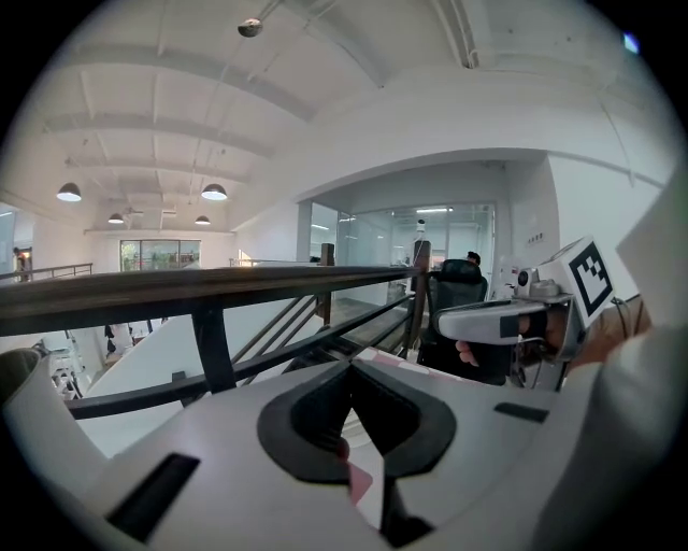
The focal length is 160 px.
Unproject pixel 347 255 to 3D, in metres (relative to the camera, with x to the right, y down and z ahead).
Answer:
(0.012, -0.664, 4.489)

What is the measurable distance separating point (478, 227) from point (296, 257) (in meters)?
3.787

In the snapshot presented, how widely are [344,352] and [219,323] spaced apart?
206.3 centimetres

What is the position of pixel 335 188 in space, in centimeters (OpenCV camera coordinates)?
(-18.0, -143.5, 237.5)

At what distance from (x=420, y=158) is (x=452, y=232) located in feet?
7.047

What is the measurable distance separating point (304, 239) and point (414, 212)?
2475mm

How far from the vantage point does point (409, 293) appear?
4.305 ft

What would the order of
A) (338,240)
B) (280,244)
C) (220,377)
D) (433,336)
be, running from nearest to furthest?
(220,377), (433,336), (280,244), (338,240)

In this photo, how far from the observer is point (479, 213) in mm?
2631

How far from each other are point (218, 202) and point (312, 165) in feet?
14.965

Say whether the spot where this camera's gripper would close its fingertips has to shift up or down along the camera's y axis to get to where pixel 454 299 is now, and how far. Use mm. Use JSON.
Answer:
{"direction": "down", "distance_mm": 95}

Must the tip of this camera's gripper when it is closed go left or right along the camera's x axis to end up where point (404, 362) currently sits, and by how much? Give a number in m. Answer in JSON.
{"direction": "right", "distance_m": 0.177}

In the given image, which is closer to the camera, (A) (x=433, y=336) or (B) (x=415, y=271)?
(A) (x=433, y=336)

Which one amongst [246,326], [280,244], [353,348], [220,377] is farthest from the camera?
[280,244]

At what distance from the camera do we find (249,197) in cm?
397.0

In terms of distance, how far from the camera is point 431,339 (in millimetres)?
855

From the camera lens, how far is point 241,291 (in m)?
0.282

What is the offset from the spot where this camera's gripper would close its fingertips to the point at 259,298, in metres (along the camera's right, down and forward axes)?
(-0.196, -0.012, 0.213)

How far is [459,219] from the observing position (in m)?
2.854

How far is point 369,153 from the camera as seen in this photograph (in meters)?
1.665

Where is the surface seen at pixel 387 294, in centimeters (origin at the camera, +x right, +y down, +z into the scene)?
(102.6, 38.2, 407.1)

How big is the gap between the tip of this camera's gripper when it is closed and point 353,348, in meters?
2.093

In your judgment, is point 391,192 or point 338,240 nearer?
point 391,192

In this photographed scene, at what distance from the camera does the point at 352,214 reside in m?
4.227

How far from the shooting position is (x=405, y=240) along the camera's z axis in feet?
11.720

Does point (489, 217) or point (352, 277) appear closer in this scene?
point (352, 277)

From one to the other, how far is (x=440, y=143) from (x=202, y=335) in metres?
2.078
